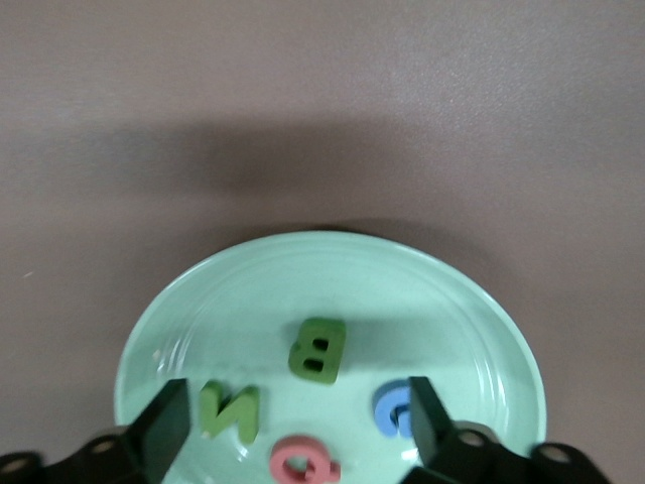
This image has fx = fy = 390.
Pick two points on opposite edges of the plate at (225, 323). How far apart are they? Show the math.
True size ~ 17.8 cm
Opposite edges: (122, 357), (533, 357)
Size in pixels = 533 - 122 = 411 px
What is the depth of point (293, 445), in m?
0.204
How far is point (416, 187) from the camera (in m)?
0.171
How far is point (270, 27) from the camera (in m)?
0.157
